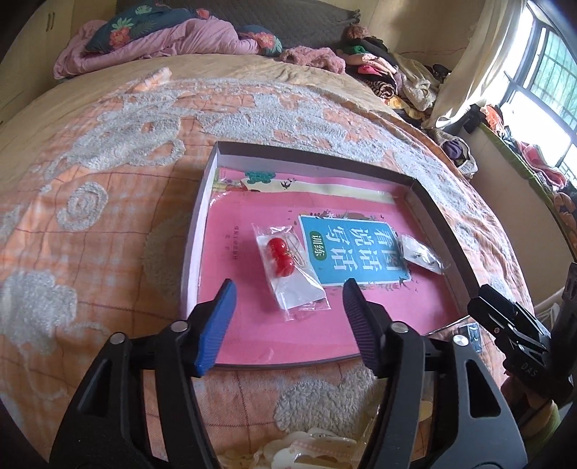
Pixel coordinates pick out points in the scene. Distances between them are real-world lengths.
The distance of the spot at [293, 366] from the spot at [409, 121] is about 1.810 meters.
The spot at [289, 175] lies at roughly 0.277 meters from the camera.
The Euclidean distance from the spot at [289, 175] to the spot at [372, 253] measures 0.140 meters.
The spot at [372, 253] sits 0.224 meters from the camera.
From the viewpoint of this photo, the spot at [137, 157] is 0.235 meters away.
The camera depth at the spot at [371, 253] is 0.223 meters.
